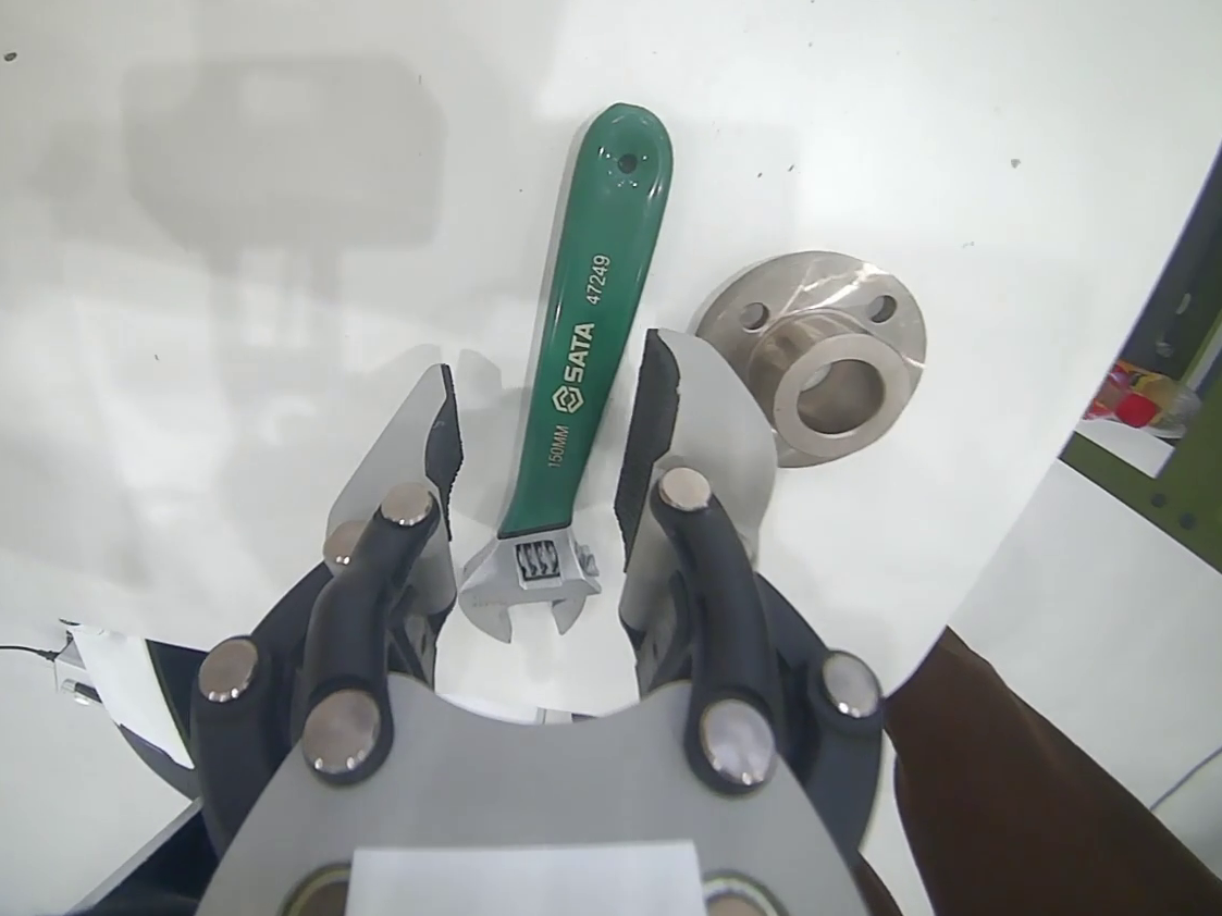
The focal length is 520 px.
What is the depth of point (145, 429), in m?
0.152
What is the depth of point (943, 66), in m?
0.106
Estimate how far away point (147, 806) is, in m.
1.277
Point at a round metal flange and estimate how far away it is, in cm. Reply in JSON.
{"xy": [819, 336], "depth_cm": 11.1}
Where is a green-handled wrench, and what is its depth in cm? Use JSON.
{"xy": [621, 172], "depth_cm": 11.3}
